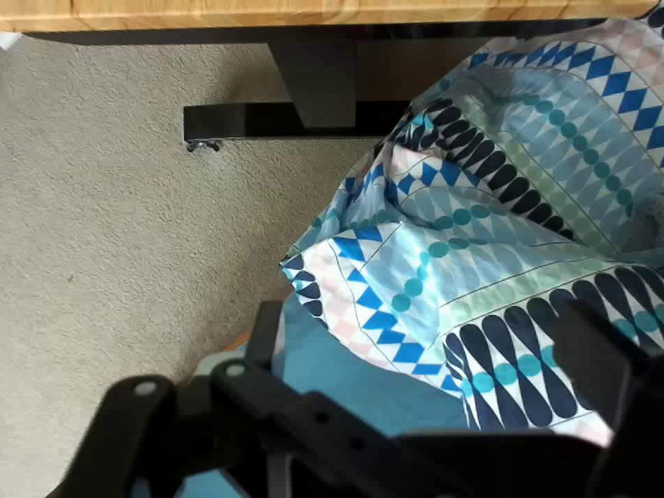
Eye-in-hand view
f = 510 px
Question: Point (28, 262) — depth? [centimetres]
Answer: ~117.6 centimetres

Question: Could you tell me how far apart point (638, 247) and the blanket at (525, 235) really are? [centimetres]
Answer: ~13.9 centimetres

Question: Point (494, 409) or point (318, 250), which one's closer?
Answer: Point (494, 409)

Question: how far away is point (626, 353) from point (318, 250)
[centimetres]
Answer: ~39.7 centimetres

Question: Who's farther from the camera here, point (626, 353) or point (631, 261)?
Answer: Point (631, 261)

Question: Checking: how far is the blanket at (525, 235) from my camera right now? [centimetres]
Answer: ~46.7 centimetres

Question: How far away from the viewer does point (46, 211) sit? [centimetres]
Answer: ~116.9 centimetres

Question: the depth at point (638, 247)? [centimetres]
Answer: ~51.4 centimetres

